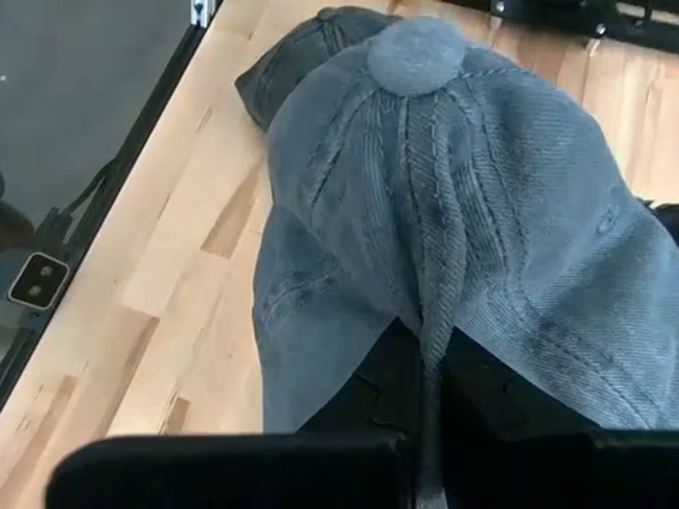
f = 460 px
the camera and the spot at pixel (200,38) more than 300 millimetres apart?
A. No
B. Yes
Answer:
B
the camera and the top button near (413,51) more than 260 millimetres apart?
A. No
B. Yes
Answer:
A
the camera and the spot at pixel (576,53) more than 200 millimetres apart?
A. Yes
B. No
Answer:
A
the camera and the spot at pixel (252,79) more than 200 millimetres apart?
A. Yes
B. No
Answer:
A
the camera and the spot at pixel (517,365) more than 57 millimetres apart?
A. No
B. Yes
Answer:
B
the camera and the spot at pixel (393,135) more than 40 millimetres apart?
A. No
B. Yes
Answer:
B
